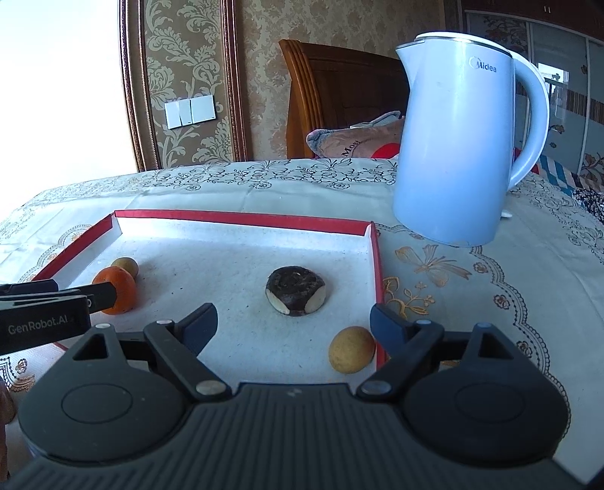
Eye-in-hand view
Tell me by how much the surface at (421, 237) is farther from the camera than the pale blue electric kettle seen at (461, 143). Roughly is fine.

The gap is 5 cm.

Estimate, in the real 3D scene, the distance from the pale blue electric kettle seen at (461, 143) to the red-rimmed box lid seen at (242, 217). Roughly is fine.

Straight line: 24 cm.

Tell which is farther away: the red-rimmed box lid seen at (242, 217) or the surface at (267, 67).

The surface at (267, 67).

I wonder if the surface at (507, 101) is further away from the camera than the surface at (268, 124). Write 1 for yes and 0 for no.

0

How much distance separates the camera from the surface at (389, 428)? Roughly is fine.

Somewhere near 4 cm.

